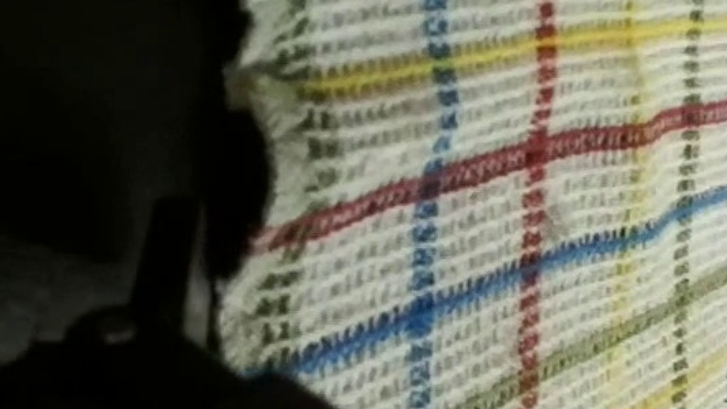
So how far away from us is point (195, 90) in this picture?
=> 6.5 in
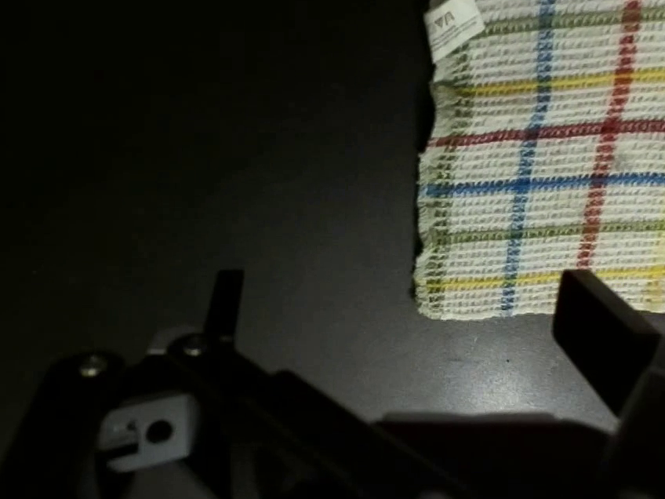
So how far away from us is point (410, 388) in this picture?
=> 14.5 in
